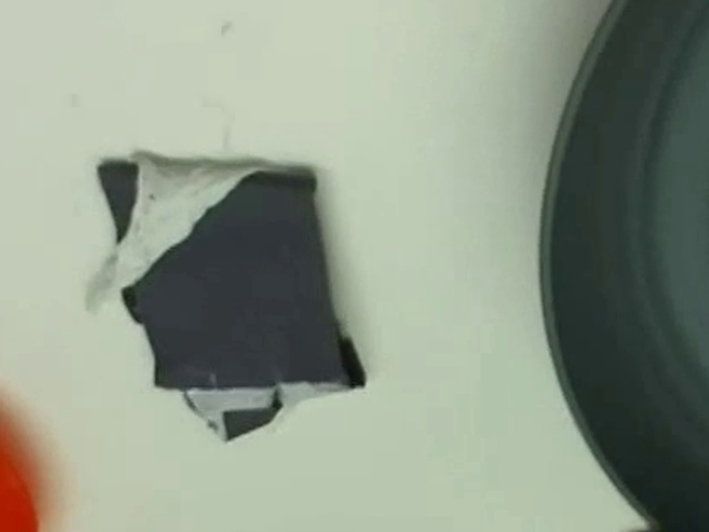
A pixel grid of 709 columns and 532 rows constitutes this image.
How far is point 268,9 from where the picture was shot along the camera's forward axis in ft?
0.94

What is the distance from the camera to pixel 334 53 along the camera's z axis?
289 millimetres

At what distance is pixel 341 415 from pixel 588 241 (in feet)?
0.32

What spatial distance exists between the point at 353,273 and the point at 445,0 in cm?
7.7

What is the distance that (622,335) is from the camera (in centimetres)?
29.7

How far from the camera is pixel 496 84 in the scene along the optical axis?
28.7 centimetres

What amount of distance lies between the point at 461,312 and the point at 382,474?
0.199ft

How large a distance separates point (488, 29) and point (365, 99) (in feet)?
0.11

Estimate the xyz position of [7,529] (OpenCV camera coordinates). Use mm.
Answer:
(-94, 74, 372)

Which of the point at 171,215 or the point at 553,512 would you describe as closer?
the point at 171,215

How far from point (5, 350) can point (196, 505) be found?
6.8 cm

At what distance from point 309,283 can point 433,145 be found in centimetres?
4.8

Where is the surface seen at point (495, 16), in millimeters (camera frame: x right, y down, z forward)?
(31, -55, 278)

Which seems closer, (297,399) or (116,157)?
(116,157)

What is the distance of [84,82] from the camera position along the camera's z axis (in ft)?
0.99

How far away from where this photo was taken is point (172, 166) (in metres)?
0.31

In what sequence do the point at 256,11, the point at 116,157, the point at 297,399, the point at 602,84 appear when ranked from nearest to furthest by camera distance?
the point at 602,84 → the point at 256,11 → the point at 116,157 → the point at 297,399

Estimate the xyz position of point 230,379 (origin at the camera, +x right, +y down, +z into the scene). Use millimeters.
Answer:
(-30, 29, 334)

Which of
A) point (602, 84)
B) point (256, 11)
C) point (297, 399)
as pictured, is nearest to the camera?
point (602, 84)

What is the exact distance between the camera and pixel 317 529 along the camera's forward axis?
14.61 inches

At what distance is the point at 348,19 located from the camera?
284 millimetres

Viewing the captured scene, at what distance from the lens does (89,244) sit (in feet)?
1.07

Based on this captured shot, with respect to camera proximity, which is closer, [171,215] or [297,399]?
[171,215]
